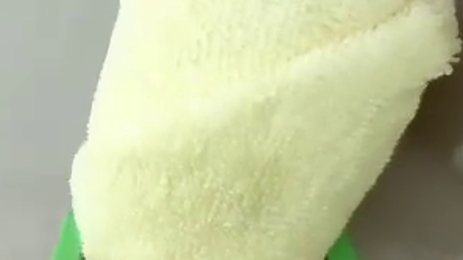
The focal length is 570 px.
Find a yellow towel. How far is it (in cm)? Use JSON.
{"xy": [276, 52], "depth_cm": 11.2}
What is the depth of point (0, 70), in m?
0.257
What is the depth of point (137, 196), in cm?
11.9
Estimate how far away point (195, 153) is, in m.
0.115
